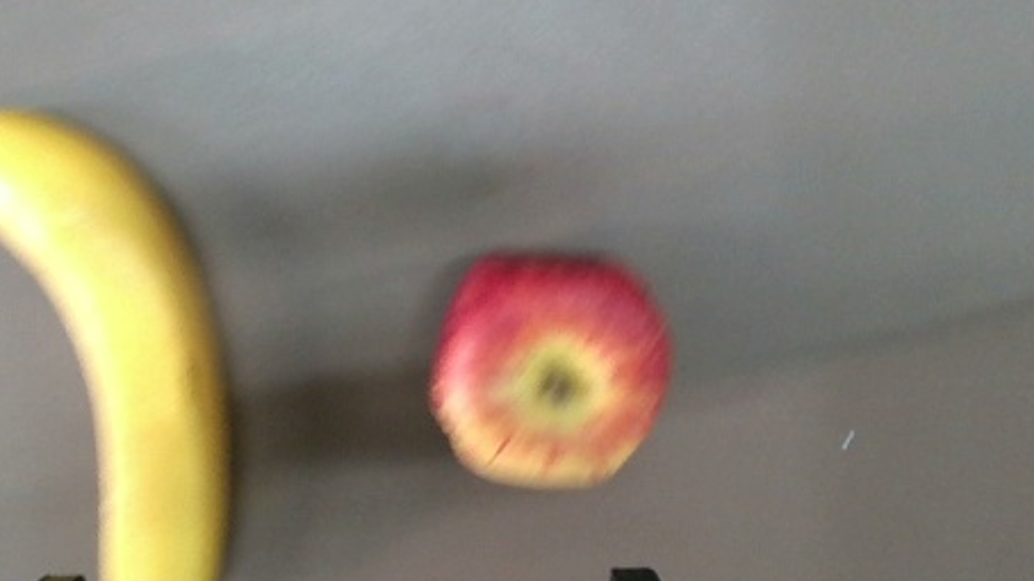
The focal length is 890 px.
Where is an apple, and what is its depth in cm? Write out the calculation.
Pixel: (552, 361)
Edges: (433, 370), (670, 370)
Apparent size = 670 - 433 = 237 px
Real size ≈ 6.8 cm
Depth = focal length · real size / apparent size = 890 · 6.8 / 237 = 25.5 cm
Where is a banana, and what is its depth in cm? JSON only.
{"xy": [30, 178], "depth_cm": 27.2}
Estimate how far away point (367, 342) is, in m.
0.302
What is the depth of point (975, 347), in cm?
29.9
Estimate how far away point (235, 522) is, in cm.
31.6
